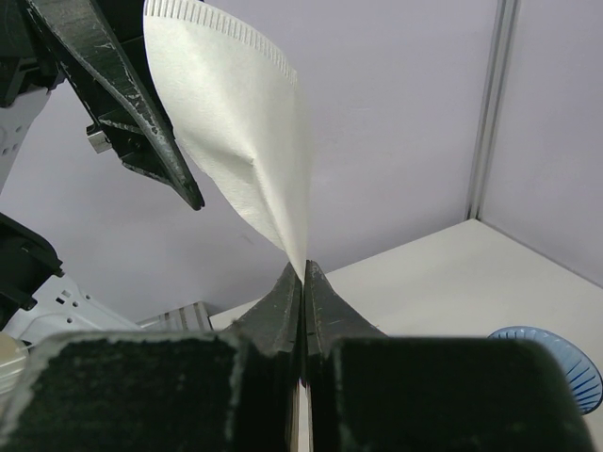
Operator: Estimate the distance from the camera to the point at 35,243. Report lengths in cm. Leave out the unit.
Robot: 38.6
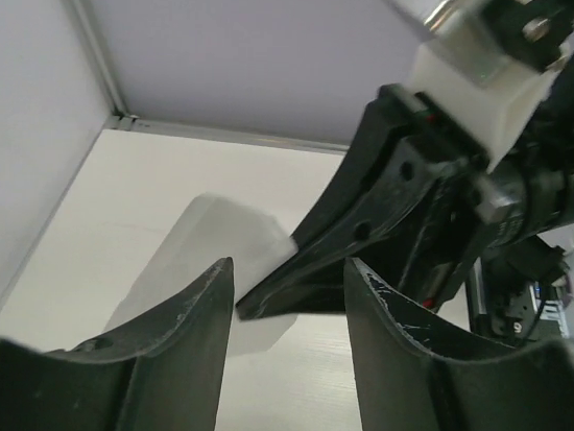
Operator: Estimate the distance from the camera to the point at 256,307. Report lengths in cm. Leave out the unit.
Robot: 20.0
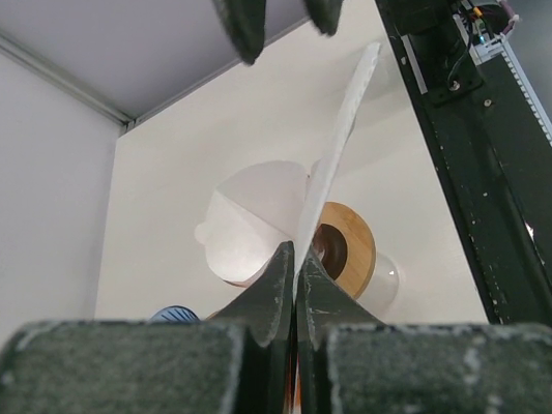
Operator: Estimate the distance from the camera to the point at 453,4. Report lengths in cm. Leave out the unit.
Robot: 48.4
